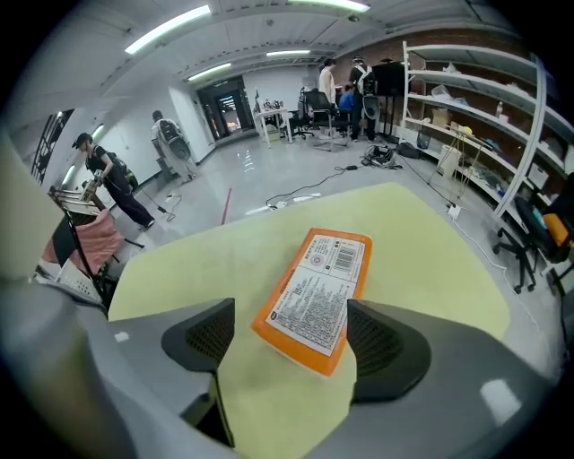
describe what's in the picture A fisheye view of a gripper's two dark fingers around an orange package with a white label on a yellow-green table, with several people and white shelves in the room behind.
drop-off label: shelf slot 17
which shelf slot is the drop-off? The drop-off is shelf slot 17.
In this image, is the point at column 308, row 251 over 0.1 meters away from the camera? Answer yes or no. yes
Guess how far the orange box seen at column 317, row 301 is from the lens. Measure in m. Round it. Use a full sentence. The distance from the camera to the orange box seen at column 317, row 301 is 0.12 meters.
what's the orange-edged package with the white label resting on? a pale yellow-green tabletop
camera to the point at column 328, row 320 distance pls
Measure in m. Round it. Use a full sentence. The point at column 328, row 320 appears at a camera distance of 0.11 meters.
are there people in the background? yes, several
